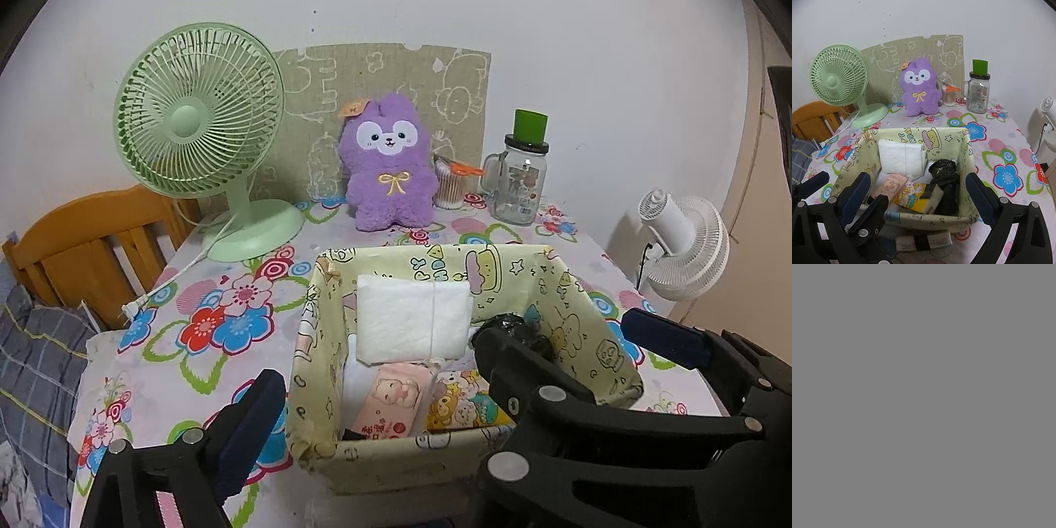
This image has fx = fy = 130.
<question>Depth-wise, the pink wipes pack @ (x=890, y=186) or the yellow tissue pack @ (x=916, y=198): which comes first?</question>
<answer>yellow tissue pack</answer>
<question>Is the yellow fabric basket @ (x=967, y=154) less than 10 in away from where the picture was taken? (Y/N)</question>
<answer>Y</answer>
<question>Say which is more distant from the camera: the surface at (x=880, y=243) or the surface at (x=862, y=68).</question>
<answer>surface at (x=862, y=68)</answer>
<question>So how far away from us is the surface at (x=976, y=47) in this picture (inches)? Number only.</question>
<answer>15.3</answer>
